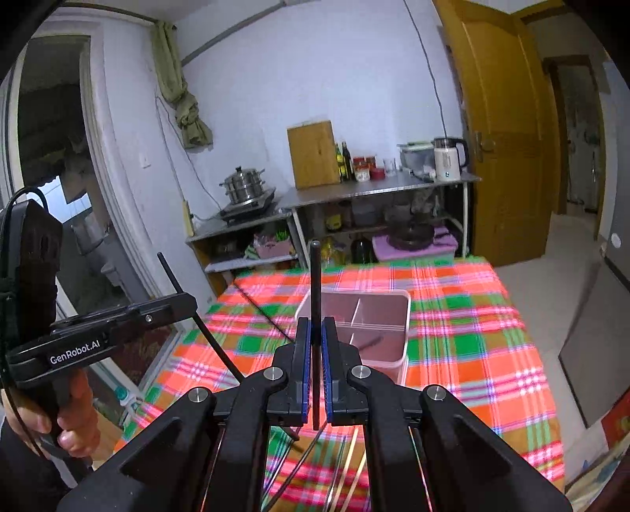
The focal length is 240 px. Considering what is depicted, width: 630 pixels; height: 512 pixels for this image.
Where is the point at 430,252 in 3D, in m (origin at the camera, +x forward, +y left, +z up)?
(1.323, -0.695, 0.070)

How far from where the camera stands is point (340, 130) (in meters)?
1.472

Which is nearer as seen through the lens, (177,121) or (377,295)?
(377,295)

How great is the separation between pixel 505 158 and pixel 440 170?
543 mm

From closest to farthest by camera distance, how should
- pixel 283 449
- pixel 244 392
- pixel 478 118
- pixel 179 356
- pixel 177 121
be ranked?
pixel 244 392 → pixel 283 449 → pixel 179 356 → pixel 478 118 → pixel 177 121

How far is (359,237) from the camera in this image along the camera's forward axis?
5.751ft

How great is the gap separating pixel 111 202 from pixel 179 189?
1.581 ft

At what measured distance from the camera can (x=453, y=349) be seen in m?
0.340

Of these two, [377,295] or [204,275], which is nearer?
[377,295]

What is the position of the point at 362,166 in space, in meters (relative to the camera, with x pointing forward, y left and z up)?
(1.510, -0.327, 0.656)

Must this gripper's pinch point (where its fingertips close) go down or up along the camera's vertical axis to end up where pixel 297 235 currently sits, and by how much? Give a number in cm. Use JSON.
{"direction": "up", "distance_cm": 20.3}

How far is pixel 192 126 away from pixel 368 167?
1.311 meters

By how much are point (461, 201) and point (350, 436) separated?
1487 mm

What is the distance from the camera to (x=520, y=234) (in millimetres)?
1294

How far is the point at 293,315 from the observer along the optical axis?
52.4cm

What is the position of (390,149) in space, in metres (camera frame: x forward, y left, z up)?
(1.483, -0.537, 0.798)

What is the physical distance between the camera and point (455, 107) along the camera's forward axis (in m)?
1.240

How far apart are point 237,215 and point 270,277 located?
0.834 metres

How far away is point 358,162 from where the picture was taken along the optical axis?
152.2 cm

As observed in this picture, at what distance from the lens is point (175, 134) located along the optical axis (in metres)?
1.283

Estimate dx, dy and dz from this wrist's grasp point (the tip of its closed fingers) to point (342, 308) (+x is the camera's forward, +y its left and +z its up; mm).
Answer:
(225, -43, -30)

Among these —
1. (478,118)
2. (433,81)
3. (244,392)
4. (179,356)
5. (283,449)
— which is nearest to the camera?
(244,392)

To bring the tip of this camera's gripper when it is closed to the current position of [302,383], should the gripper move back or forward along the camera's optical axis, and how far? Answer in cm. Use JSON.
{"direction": "back", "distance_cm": 5.5}

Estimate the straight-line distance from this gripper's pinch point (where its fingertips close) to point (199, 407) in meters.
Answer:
0.080

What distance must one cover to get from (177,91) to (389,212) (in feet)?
5.684

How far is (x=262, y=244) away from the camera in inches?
57.52

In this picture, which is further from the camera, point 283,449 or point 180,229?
point 180,229
